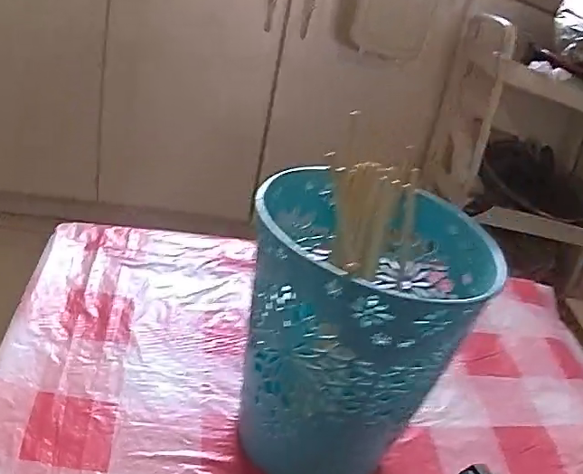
lens-to-point (539,292) distance - 627 millimeters
lens-to-point (279,106) distance - 1265 millimeters
lens-to-point (17,37) distance - 1123 millimeters
